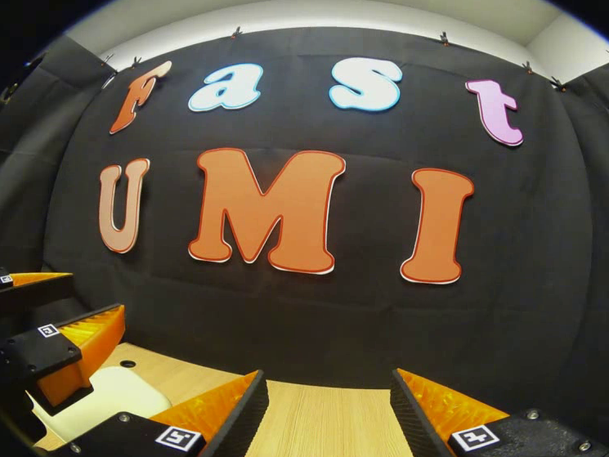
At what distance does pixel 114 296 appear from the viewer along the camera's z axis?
0.644 metres

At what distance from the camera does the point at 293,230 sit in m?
0.576

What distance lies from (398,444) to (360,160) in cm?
69.5

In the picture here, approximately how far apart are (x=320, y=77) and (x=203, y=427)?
0.749m

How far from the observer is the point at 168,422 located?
67mm

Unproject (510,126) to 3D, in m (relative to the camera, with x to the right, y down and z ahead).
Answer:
(0.560, -0.370, 0.549)

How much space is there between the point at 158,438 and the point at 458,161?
70.7 centimetres

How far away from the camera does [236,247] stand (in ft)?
1.939

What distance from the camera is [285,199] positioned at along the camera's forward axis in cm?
57.8

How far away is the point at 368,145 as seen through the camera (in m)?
0.574

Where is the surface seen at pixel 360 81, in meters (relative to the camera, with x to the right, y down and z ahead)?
(0.132, -0.436, 0.586)

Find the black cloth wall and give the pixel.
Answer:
[324,302]

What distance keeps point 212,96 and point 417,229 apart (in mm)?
641

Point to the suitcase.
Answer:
[106, 395]

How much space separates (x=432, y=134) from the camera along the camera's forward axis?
1.856ft

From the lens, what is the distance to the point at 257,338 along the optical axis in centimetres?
58.9
